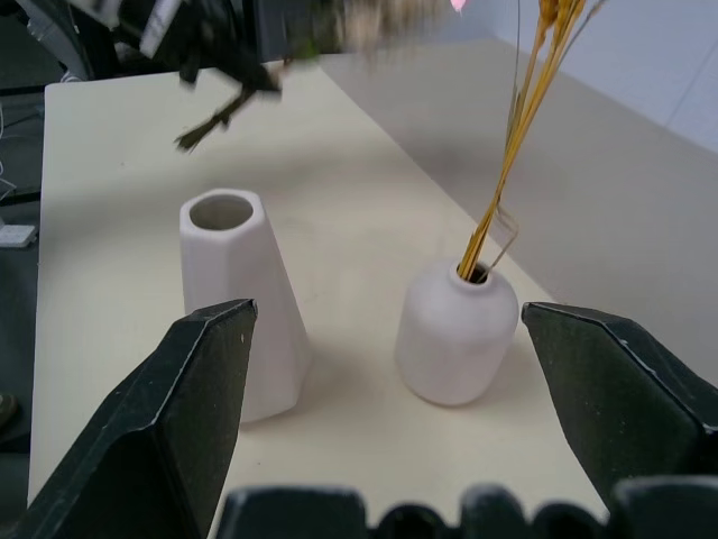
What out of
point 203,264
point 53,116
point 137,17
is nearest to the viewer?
point 203,264

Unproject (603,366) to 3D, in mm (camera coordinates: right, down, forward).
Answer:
(43, 17, 75)

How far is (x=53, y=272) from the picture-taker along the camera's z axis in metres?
0.37

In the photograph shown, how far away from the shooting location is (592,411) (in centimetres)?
7.7

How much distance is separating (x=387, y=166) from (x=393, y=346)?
0.26 meters

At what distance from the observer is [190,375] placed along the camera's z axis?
66 millimetres

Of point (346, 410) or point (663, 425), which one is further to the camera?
point (346, 410)

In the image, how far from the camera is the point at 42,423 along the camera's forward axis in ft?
0.92

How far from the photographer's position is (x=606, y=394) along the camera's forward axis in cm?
7.4

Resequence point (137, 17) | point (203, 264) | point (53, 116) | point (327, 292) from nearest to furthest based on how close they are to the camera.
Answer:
1. point (203, 264)
2. point (137, 17)
3. point (327, 292)
4. point (53, 116)

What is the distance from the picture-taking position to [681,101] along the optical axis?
1.958 ft

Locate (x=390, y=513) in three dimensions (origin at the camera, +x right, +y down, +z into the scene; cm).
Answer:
(0.4, 2.9, 5.2)

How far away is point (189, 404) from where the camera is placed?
2.55 inches

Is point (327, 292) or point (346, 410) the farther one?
point (327, 292)

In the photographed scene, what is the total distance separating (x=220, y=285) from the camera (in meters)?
0.21

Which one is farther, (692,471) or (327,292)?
(327,292)

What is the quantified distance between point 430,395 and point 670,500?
0.826 ft

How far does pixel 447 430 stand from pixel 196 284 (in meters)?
0.19

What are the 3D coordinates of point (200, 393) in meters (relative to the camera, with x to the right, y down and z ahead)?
(-0.024, 0.020, 0.068)

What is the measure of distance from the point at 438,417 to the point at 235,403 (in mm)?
243

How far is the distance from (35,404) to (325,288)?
0.22 meters

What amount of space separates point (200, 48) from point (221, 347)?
29.0 cm

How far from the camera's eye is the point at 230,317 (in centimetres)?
8.7
